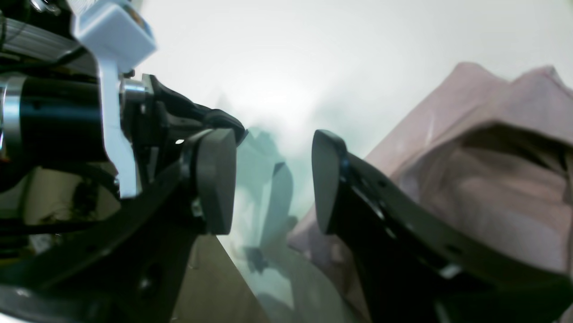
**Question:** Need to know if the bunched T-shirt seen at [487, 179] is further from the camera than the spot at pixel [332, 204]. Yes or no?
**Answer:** yes

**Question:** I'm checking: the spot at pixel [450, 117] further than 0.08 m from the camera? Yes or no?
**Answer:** yes

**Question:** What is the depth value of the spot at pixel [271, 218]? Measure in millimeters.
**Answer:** 243 mm or so.

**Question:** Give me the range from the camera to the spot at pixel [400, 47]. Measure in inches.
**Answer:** That's 7.4 in.

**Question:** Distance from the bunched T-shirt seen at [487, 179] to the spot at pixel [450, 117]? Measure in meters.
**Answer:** It comes to 0.046 m.

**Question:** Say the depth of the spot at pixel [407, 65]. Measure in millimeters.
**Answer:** 186 mm from the camera.

